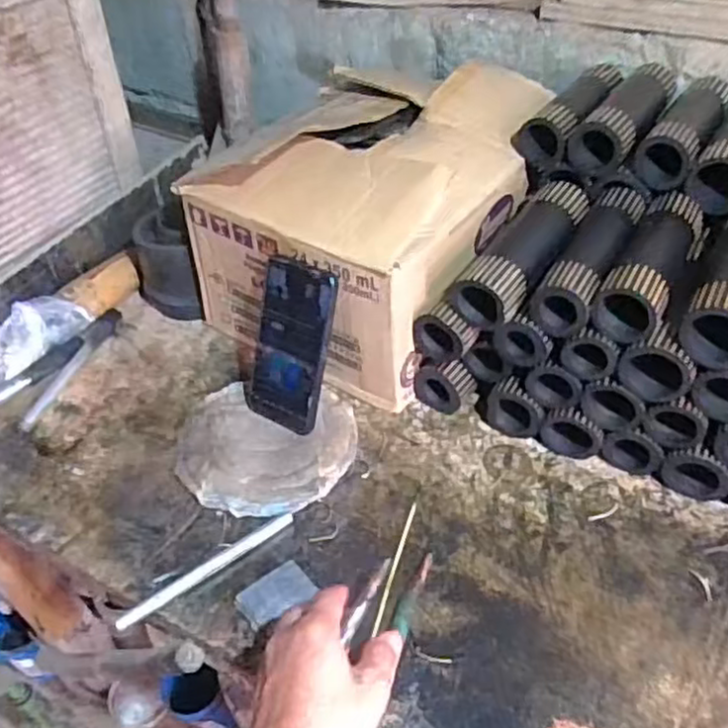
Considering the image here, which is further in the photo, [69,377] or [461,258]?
[69,377]

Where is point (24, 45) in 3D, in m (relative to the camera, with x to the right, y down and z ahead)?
(-0.356, -0.334, 0.735)

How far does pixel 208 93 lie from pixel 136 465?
27.37 inches

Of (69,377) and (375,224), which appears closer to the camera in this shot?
(375,224)

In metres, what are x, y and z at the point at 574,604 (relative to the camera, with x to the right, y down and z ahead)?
(0.167, 0.192, 0.559)

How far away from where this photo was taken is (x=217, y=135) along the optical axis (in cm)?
104.4

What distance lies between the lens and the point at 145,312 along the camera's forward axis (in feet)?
2.75

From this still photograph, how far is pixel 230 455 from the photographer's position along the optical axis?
66.7 cm

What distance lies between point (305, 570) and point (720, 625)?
32.8cm

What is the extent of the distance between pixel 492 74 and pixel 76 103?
473 millimetres

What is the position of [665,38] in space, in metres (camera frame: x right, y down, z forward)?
(0.336, -0.364, 0.783)

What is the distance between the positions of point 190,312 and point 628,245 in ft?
1.58

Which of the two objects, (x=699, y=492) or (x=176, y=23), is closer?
(x=699, y=492)

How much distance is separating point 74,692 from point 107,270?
0.64 metres

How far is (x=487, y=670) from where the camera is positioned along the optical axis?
0.52 meters

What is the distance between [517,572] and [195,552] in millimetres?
273

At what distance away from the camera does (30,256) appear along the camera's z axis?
2.596 ft

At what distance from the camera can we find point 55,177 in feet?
2.69

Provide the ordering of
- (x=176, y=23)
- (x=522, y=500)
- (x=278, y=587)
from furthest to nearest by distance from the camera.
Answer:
(x=176, y=23) → (x=522, y=500) → (x=278, y=587)

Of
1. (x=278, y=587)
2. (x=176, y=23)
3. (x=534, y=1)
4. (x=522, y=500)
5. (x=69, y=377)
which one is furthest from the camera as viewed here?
(x=176, y=23)

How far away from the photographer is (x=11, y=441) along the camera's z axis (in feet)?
2.31

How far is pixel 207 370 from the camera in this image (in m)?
0.76

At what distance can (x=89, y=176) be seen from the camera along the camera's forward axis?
849mm
